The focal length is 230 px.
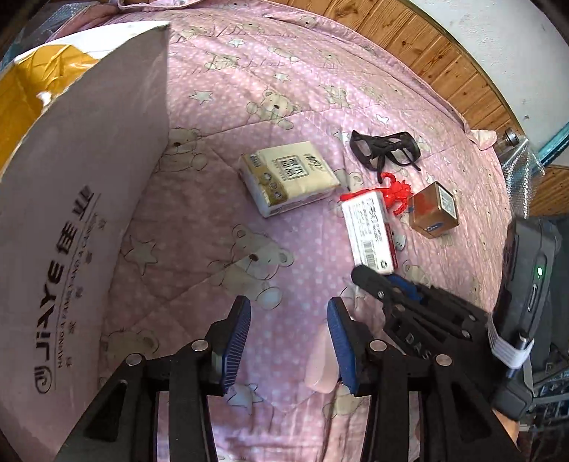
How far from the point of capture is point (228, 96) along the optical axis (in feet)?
0.76

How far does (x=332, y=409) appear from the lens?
144 millimetres

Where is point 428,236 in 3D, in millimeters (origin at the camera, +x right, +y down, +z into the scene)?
(186, 5, 255)

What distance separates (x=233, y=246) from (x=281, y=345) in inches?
3.29

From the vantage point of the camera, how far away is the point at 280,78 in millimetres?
276

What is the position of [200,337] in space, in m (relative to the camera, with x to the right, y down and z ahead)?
(-0.059, 0.073, 0.140)

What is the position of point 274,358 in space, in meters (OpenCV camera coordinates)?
(-0.007, 0.094, 0.150)

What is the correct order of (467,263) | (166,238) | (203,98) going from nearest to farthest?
(166,238) → (203,98) → (467,263)

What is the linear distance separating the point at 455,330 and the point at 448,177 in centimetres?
36.2

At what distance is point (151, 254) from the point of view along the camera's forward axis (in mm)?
149

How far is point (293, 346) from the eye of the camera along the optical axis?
0.519 ft

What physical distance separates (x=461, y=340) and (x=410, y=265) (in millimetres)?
146

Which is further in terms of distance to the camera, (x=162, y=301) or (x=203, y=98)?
(x=203, y=98)

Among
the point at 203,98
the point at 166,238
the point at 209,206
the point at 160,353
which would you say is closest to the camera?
the point at 160,353

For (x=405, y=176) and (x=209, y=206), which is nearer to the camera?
(x=209, y=206)

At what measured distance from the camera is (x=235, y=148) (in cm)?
20.7

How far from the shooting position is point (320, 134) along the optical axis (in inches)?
9.96

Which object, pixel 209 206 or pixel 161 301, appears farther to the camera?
pixel 209 206

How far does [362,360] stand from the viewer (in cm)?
6.9

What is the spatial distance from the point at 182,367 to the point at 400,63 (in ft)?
2.38

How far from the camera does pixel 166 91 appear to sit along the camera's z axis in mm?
130

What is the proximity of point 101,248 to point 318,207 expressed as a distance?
0.596 feet

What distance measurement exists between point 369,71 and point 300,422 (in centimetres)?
62.6
